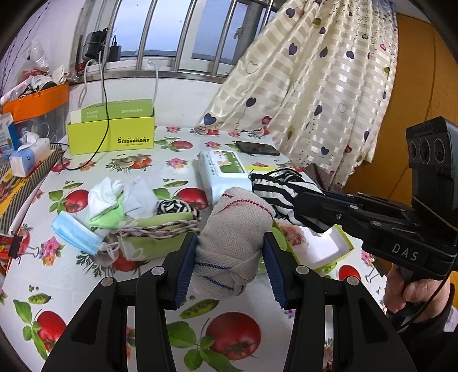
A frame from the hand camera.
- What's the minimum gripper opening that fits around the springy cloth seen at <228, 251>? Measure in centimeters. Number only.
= 4.1
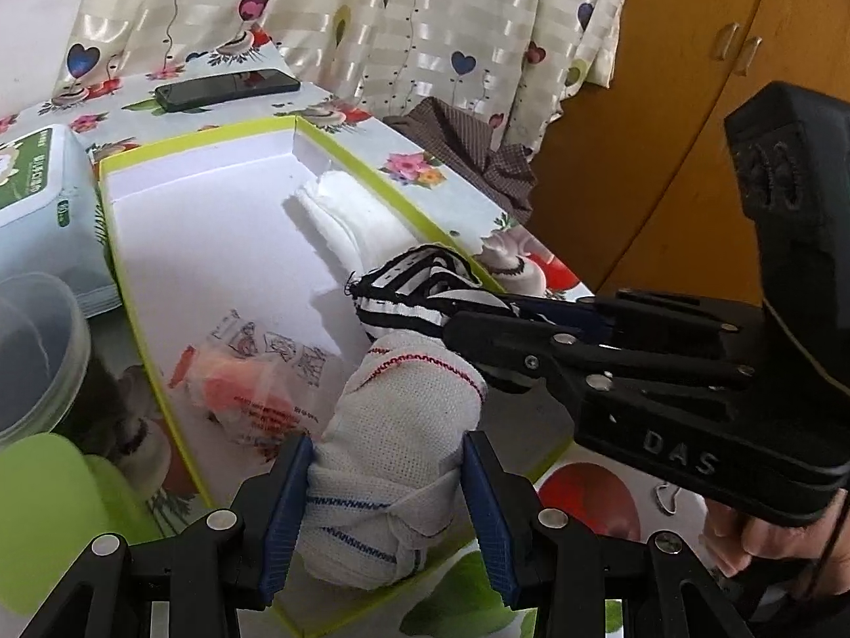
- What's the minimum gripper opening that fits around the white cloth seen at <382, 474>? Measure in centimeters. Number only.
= 4.0
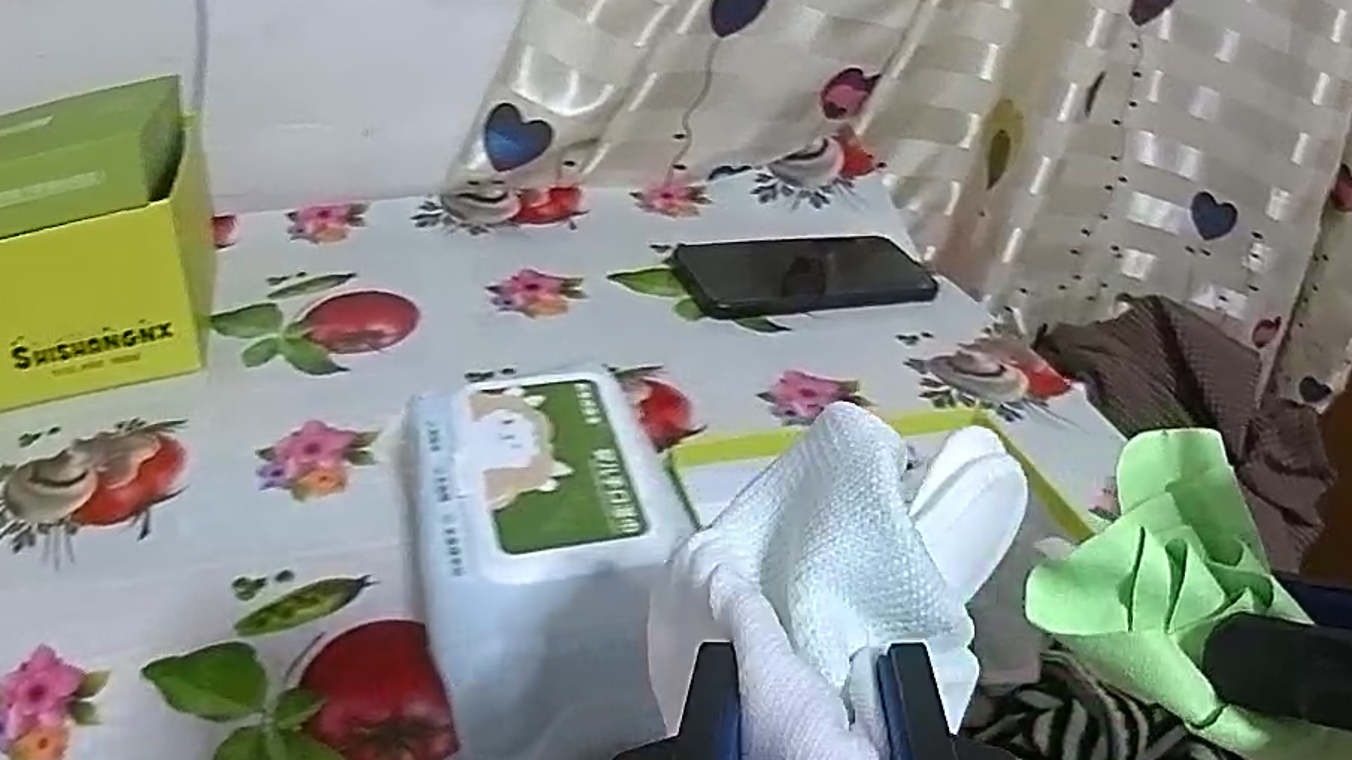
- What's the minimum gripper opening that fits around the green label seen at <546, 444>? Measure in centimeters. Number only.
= 4.7
